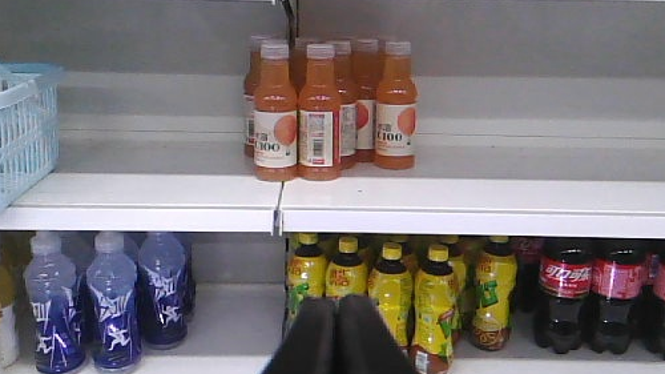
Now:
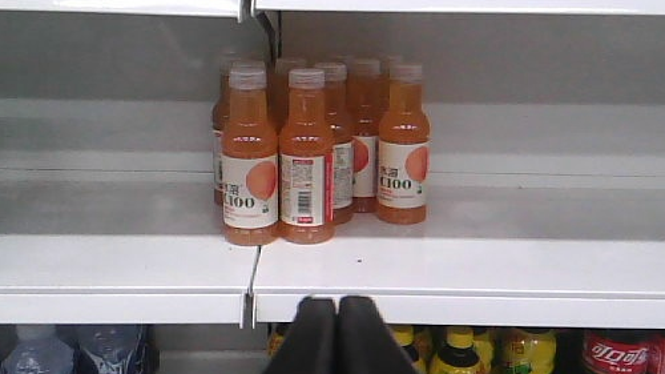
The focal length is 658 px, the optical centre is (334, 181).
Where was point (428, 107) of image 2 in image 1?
[415, 78]
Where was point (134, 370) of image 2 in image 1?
[181, 288]
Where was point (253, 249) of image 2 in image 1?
[278, 184]
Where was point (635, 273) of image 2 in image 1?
[571, 200]
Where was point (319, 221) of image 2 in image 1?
[329, 163]
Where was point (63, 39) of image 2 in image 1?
[122, 23]
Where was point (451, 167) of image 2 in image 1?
[433, 128]
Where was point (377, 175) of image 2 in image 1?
[374, 130]
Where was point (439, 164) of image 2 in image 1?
[424, 126]
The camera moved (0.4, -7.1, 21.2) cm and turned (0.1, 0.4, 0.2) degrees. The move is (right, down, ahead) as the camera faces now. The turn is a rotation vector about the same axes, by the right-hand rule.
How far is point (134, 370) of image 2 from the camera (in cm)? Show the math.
Same point in image 1: (181, 288)
Lens distortion: small
Corrected for the turn = (181, 288) rotated by (-0.1, -0.4, -0.2) degrees = (176, 290)
Disparity in y = 290 - 370 = -80 px
Pixels from centre = 290 - 181 = 109 px
Depth = (focal length × move down - pixels from centre × move ahead) / disparity = (658 × (-7.1) - 109 × 21.2) / (-80) = (-4671.8 - 2310.8) / (-80) = -6982.6 / (-80) = 87.3 cm
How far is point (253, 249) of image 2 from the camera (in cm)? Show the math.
Same point in image 1: (278, 184)
Lens distortion: small
Corrected for the turn = (278, 184) rotated by (-0.1, -0.4, -0.2) degrees = (273, 185)
Disparity in y = 185 - 249 = -64 px
Pixels from centre = 185 - 181 = 4 px
Depth = (focal length × move down - pixels from centre × move ahead) / disparity = (658 × (-7.1) - 4 × 21.2) / (-64) = (-4671.8 - 84.8) / (-64) = -4756.6 / (-64) = 74.3 cm
